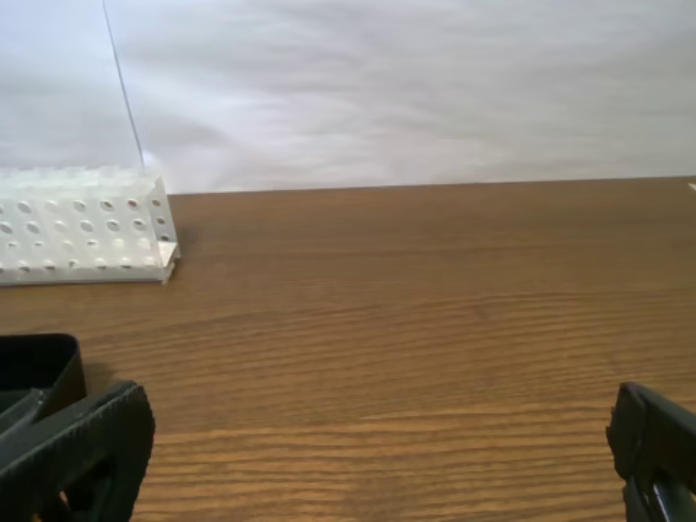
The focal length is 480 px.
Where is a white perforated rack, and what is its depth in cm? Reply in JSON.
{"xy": [41, 225], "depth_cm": 41.4}
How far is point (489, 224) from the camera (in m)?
0.558
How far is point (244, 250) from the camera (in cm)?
49.6
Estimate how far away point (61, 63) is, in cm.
51.4
